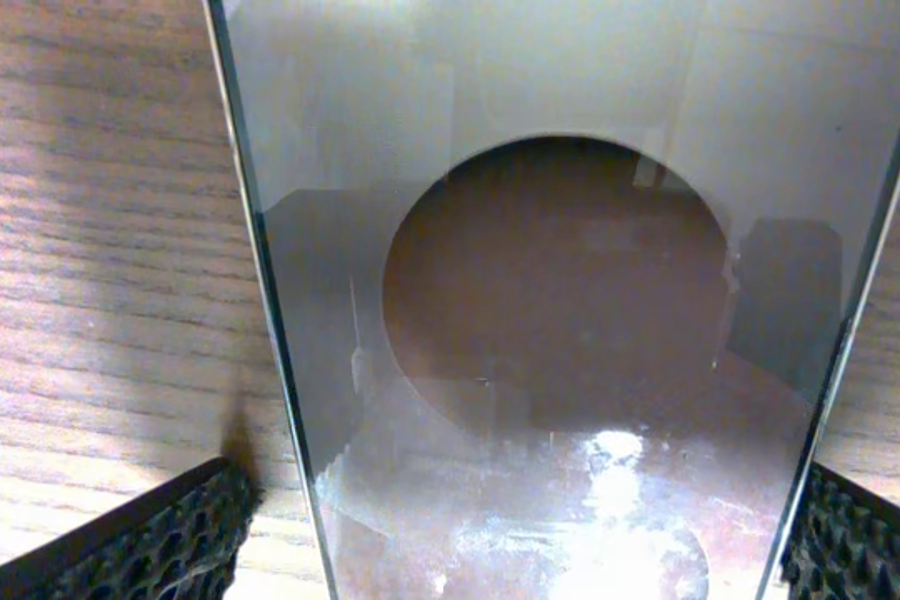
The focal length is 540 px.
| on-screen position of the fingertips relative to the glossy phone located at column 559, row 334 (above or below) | Below. |
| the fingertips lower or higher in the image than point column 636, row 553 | Higher. |
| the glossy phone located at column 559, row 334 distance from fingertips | 3.8 centimeters. |
